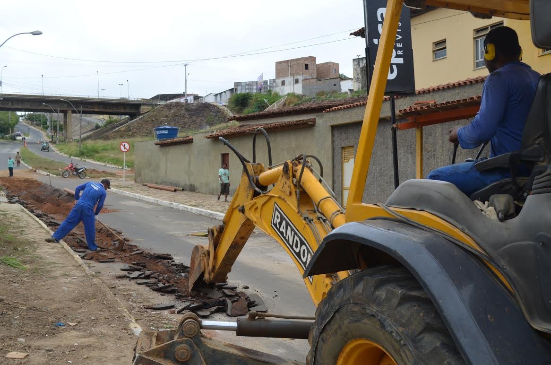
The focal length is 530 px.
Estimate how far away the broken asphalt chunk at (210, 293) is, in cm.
693.0
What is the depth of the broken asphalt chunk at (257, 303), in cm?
713.3
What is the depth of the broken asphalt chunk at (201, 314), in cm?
649.4
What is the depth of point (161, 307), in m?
6.902
